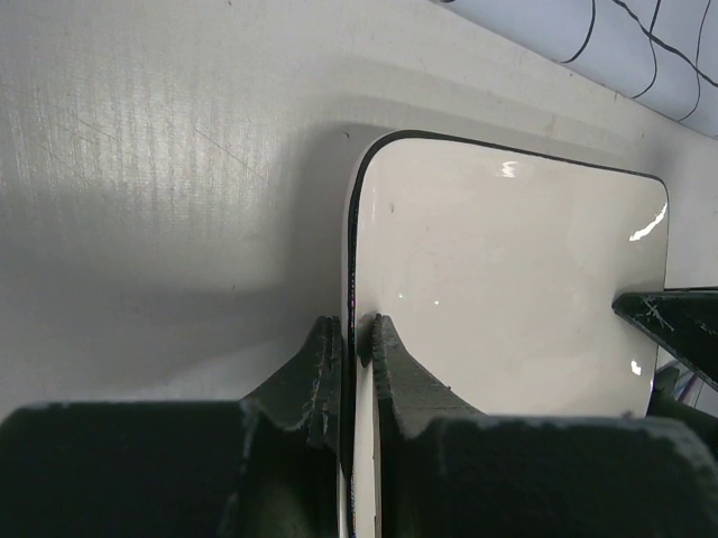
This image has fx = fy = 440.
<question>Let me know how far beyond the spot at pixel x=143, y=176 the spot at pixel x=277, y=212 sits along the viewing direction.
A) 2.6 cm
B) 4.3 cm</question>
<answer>A)</answer>
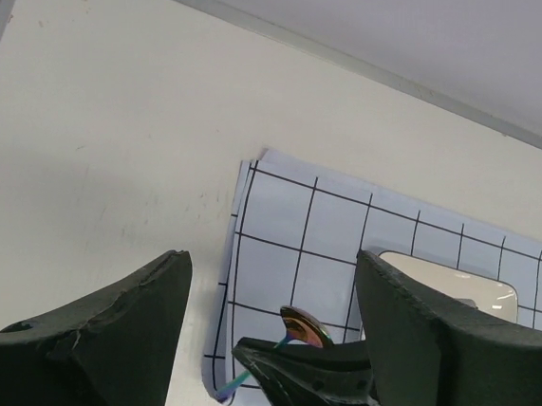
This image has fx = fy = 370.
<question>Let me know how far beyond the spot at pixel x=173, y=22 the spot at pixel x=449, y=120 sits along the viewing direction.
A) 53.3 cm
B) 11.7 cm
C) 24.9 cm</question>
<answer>B)</answer>
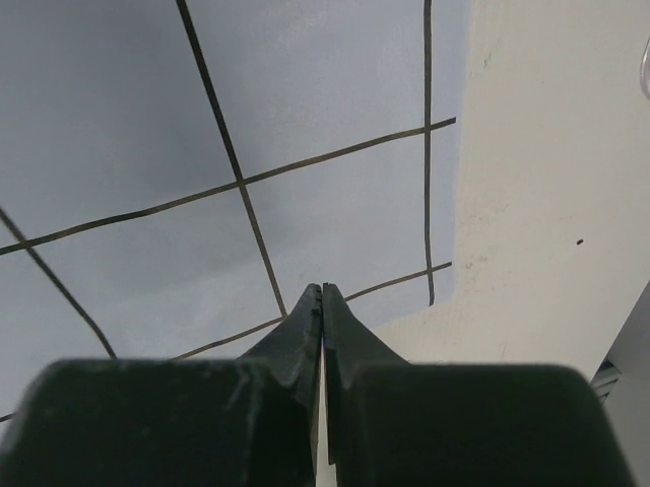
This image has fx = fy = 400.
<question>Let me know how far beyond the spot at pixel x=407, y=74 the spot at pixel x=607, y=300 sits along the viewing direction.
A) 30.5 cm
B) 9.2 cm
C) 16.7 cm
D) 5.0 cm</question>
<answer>C)</answer>
